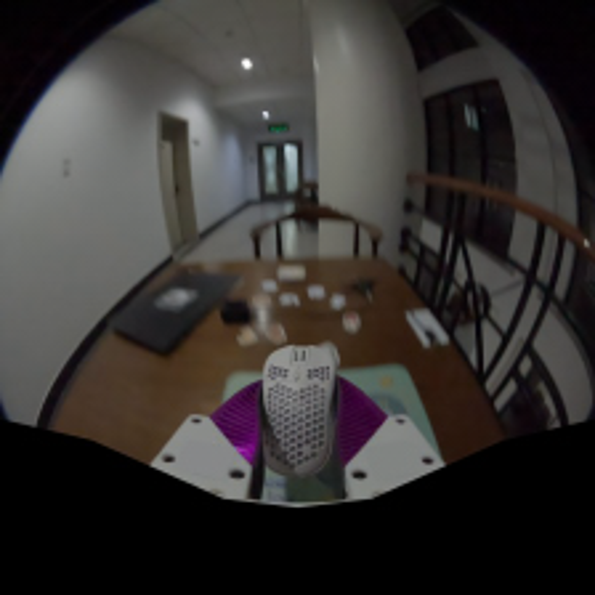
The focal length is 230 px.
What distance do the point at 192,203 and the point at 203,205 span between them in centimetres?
52.4

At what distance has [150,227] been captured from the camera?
7.279 feet

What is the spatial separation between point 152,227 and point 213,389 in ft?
8.945

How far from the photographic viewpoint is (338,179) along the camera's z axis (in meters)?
1.471

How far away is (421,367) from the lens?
1.036ft

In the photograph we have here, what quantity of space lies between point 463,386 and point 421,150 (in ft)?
5.437

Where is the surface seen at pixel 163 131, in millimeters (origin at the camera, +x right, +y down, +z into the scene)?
(-1921, -2356, 2208)

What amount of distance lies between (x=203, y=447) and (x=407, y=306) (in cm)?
48.2

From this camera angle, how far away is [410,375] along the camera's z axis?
11.96 inches

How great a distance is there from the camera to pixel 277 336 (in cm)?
39.7

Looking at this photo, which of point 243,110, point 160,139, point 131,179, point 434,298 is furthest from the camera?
point 243,110

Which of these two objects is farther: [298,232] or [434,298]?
[298,232]

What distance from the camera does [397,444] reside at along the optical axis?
0.249ft

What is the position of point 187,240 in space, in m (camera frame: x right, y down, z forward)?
(-1.841, -0.937, 3.482)

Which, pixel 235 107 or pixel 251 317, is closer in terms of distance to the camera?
pixel 251 317

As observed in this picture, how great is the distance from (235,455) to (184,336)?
14.46 inches

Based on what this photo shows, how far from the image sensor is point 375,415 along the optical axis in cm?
10.1

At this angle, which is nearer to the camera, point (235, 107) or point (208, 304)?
point (208, 304)

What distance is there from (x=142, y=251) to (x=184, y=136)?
195.6 cm

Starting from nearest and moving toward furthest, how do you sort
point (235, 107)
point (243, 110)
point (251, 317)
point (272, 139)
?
point (251, 317) → point (235, 107) → point (243, 110) → point (272, 139)

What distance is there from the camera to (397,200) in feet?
4.361

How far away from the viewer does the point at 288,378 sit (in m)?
0.132

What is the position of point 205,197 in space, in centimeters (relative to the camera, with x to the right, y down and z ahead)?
(-168.0, -180.2, 373.5)
